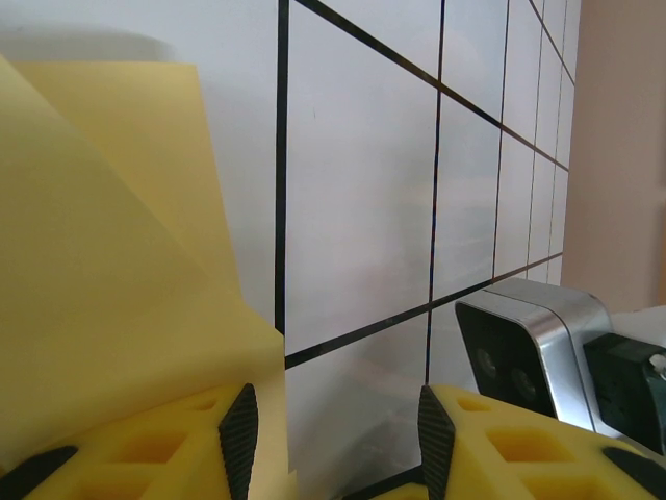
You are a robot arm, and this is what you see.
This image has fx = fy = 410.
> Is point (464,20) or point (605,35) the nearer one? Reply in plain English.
point (464,20)
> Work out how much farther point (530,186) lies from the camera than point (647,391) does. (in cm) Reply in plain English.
24.7 cm.
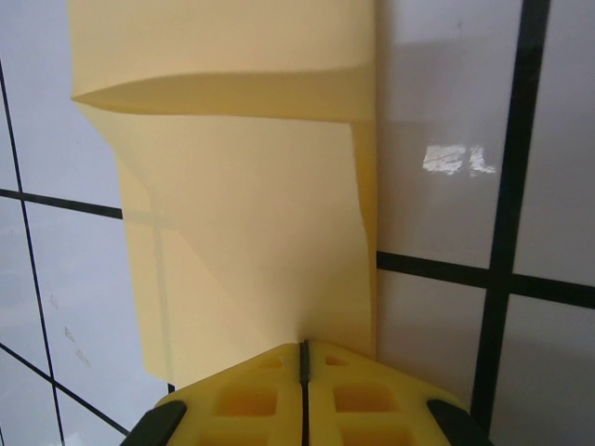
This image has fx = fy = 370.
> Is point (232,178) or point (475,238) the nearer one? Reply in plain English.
point (475,238)
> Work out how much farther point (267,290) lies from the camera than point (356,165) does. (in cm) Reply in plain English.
2.1 cm.
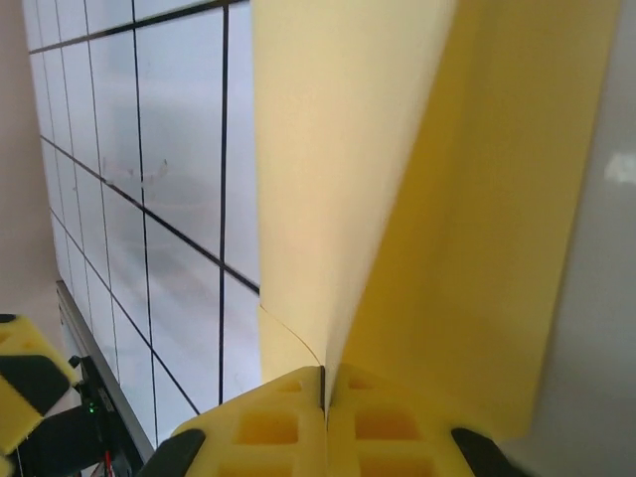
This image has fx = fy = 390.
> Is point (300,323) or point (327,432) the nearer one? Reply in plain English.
point (327,432)
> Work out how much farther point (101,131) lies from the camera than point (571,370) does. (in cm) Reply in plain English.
21.5 cm.
